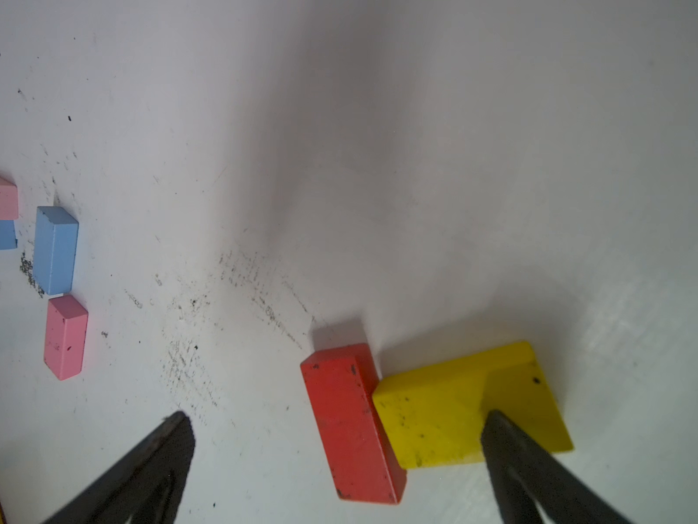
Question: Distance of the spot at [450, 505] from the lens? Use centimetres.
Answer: 12.9 cm

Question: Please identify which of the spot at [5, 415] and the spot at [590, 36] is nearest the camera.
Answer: The spot at [590, 36]

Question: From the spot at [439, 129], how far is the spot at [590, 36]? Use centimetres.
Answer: 4.7 cm

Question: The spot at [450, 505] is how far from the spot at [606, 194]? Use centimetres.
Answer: 12.7 cm

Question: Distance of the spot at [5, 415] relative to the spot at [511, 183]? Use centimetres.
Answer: 56.3 cm

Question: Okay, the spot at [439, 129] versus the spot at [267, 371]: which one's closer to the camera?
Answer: The spot at [439, 129]

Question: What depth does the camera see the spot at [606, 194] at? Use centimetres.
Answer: 9.4 cm

